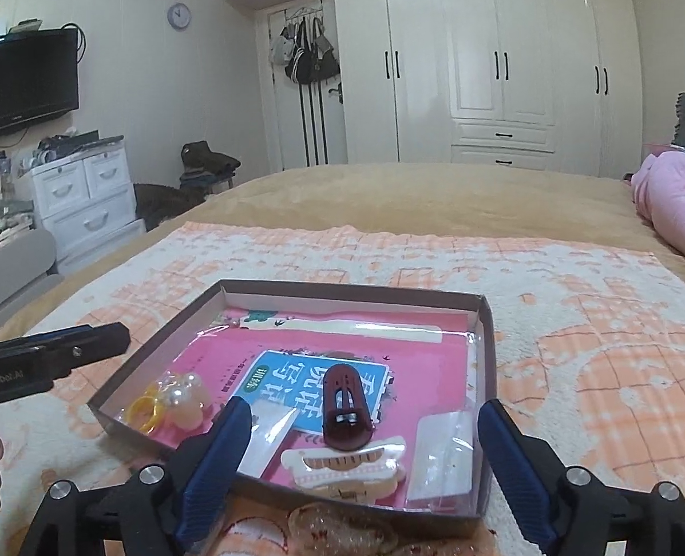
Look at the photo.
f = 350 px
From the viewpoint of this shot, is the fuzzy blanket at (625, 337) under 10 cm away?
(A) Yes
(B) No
(B) No
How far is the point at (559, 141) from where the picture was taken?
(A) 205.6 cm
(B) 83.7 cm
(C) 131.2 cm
(A) 205.6 cm
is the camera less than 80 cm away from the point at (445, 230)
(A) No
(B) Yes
(B) Yes
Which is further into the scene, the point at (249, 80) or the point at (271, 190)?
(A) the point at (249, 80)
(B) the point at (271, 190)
(A) the point at (249, 80)
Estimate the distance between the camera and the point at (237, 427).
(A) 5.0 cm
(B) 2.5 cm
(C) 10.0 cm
(C) 10.0 cm
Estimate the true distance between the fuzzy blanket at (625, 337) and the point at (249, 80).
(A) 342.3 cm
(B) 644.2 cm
(A) 342.3 cm
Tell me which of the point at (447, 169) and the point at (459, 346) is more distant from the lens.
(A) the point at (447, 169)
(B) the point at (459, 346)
(A) the point at (447, 169)
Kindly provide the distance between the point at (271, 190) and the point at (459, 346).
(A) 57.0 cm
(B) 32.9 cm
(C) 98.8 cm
(C) 98.8 cm
